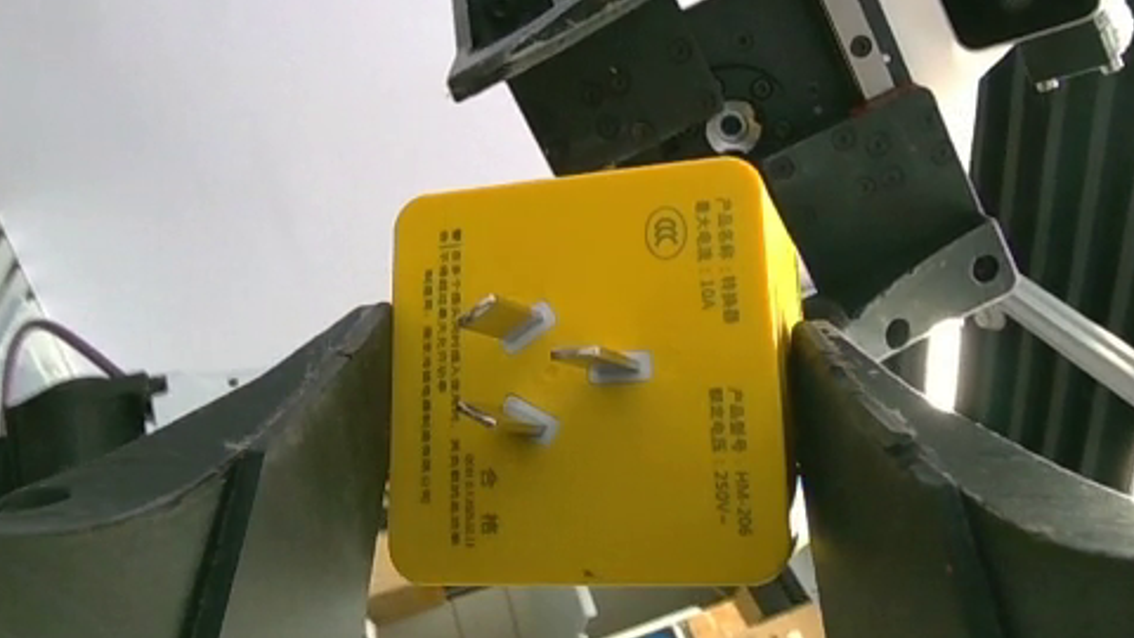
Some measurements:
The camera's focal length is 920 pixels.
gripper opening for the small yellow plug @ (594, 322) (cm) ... 6
